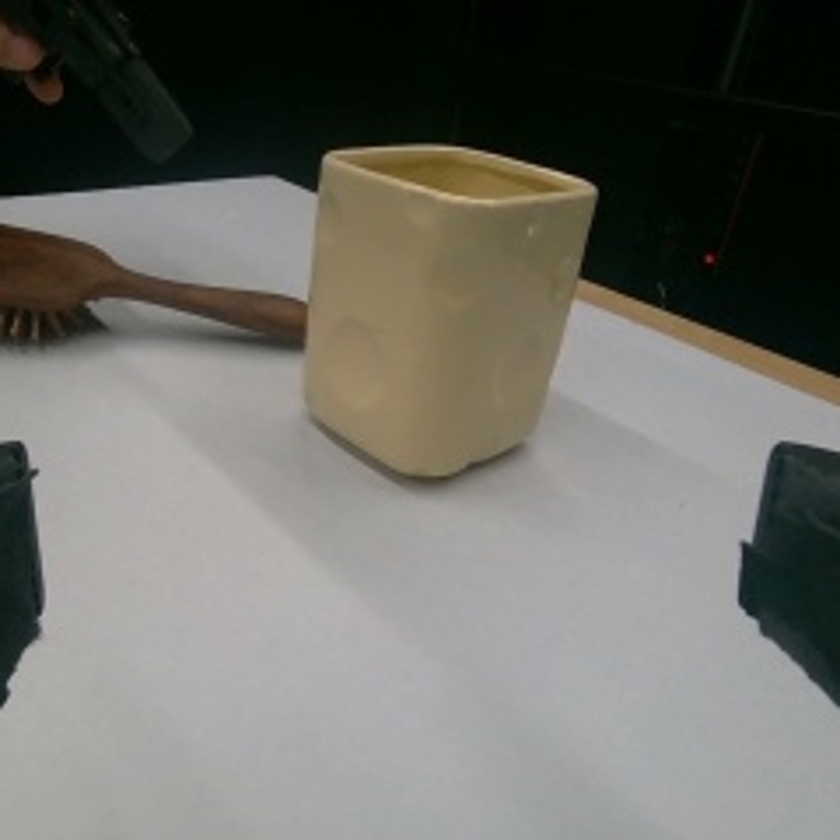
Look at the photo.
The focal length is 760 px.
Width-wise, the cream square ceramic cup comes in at 9.5 cm.
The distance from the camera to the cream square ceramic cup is 23.8 cm.
